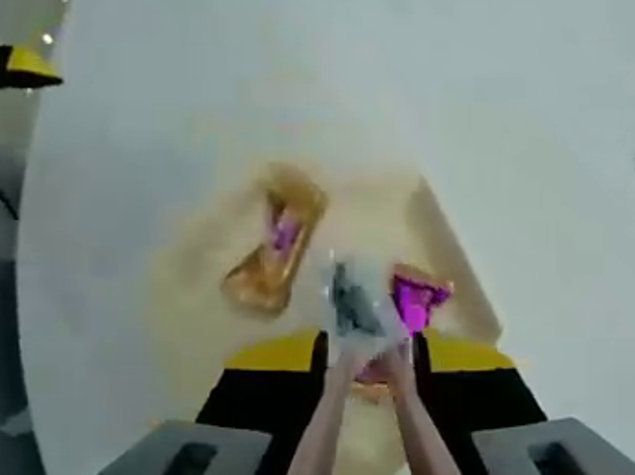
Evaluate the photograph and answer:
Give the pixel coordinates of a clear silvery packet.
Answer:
(353,299)

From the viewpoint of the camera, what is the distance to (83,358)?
0.258 m

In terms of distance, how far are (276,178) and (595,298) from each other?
251 millimetres

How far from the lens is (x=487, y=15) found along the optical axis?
1.124 ft

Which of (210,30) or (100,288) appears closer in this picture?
(100,288)

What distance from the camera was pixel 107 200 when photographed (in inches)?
11.94

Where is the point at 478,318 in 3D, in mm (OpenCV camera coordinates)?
(95, 52, 219)

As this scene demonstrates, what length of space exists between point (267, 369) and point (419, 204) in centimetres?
18.7

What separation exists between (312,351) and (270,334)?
15.7 centimetres

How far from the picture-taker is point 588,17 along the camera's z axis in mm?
335

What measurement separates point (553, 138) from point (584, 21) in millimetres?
215

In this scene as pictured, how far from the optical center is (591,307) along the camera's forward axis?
234mm

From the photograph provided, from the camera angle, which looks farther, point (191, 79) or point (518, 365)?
point (191, 79)

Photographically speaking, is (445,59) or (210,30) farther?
(210,30)

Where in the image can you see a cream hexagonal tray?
[188,272]

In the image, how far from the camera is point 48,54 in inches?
15.46

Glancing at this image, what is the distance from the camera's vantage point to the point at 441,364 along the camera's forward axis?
0.298ft

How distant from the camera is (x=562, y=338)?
0.230m

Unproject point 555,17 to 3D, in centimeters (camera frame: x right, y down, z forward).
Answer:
(27.5, -25.0, 33.7)
